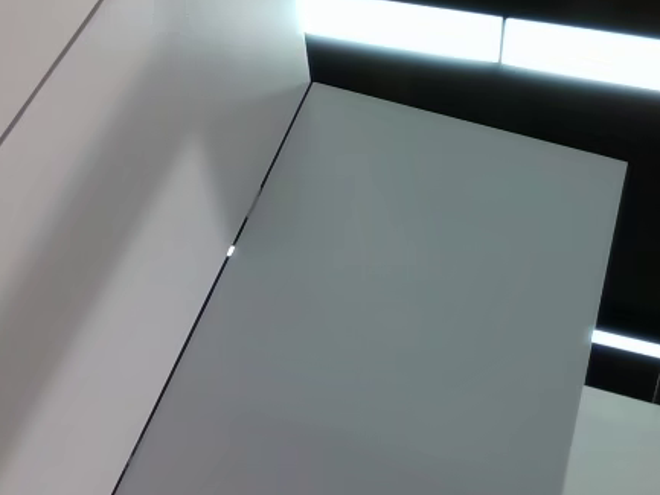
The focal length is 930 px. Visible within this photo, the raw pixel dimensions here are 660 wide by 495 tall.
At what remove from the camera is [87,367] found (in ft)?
2.559

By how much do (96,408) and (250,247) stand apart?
290mm

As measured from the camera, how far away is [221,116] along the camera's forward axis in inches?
36.21

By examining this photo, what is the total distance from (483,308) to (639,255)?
3311mm

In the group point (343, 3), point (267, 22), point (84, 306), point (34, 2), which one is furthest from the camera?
point (343, 3)

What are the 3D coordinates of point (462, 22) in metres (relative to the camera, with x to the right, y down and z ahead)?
(0.426, -0.726, 2.974)

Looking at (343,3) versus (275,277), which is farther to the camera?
(343,3)

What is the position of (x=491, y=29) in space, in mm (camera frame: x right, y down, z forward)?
(515, -697, 2956)

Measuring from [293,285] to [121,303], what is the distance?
0.251 meters

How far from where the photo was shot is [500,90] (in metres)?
3.536

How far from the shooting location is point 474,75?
3.514 meters

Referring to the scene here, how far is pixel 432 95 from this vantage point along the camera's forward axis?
12.124 ft

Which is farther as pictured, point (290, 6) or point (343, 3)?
point (343, 3)

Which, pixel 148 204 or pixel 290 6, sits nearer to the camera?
pixel 148 204

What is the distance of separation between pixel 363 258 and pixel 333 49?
276.4cm

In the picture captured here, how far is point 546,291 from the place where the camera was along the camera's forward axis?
1.011m

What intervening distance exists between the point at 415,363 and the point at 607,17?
2488 millimetres

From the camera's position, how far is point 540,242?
104.6 centimetres

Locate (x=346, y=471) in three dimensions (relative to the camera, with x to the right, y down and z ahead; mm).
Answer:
(16, 217, 903)

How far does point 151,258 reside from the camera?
843mm

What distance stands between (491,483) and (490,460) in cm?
2.3

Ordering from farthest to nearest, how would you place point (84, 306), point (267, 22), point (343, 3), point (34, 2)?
point (343, 3), point (267, 22), point (84, 306), point (34, 2)

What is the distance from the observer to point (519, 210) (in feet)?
3.510
